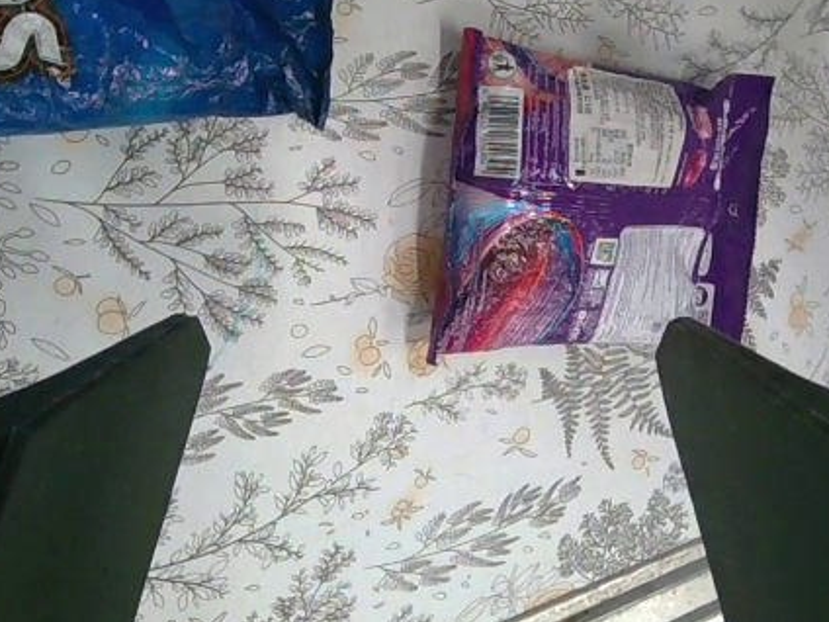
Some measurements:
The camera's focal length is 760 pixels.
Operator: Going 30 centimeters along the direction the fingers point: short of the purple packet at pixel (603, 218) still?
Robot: Nope
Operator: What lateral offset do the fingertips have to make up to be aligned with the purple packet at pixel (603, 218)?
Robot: Right 69 millimeters
